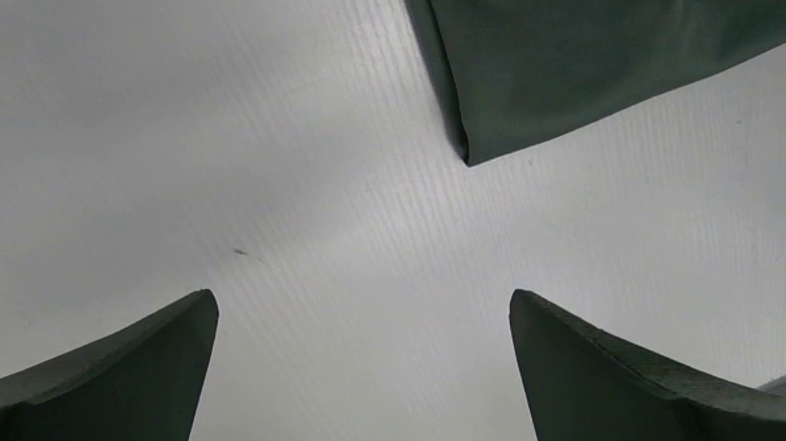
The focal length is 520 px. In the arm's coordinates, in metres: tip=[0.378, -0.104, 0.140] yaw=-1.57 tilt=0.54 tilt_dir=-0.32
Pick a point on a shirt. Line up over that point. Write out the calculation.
Shirt: at (562, 49)
Spot straight below the gripper: (318, 185)
Gap right in the picture ≈ 0.122 m
Gap up in the picture ≈ 0.066 m
Picture right, in the arm's axes = (cos(yaw), sin(yaw)) = (cos(-1.57), sin(-1.57)) = (0.001, -1.000)
Picture up, in the arm's axes = (-sin(yaw), cos(yaw)) = (1.000, 0.001)
Move = gap right × picture right + gap up × picture up = 0.122 × (0.001, -1.000) + 0.066 × (1.000, 0.001) = (0.066, -0.122) m
Goal = tip + move = (0.378, -0.104) + (0.066, -0.122) = (0.444, -0.226) m
Distance to move = √(0.066² + (-0.122)²) = 0.139 m
Lined up already (within 0.02 m)? 0.139 ≥ 0.02, so no
